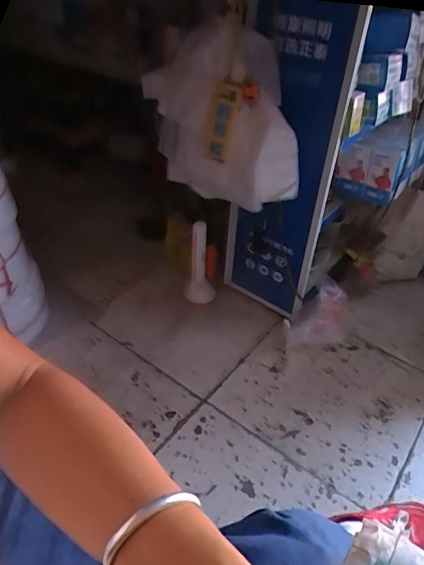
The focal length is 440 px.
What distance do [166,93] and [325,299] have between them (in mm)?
697

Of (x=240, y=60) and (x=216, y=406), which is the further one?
(x=216, y=406)

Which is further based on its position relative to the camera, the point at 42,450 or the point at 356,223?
the point at 356,223

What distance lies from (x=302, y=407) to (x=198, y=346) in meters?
0.341

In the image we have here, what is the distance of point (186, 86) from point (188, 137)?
4.67 inches

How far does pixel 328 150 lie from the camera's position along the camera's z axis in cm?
121.8

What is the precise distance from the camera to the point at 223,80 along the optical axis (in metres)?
0.956

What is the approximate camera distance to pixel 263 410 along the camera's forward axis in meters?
1.178

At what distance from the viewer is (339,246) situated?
1470mm

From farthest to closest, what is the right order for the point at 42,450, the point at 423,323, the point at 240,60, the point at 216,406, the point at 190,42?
the point at 423,323 → the point at 216,406 → the point at 190,42 → the point at 240,60 → the point at 42,450

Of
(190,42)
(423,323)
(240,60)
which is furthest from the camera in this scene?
(423,323)

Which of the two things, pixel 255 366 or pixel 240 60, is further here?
pixel 255 366

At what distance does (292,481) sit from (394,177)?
773 mm

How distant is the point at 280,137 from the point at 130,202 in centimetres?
91.2

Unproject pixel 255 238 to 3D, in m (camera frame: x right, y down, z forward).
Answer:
(0.129, -0.129, 1.312)

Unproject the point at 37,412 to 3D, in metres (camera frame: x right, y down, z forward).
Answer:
(-0.121, 0.090, 0.306)

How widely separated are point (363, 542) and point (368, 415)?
0.980 metres

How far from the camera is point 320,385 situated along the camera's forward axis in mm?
1244

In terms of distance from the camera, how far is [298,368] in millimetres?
1269

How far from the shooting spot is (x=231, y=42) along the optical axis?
0.947 m

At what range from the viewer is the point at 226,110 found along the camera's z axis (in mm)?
972

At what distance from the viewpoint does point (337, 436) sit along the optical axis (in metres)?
1.128

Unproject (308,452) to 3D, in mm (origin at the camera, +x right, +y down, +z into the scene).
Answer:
(240, 423, 1099)
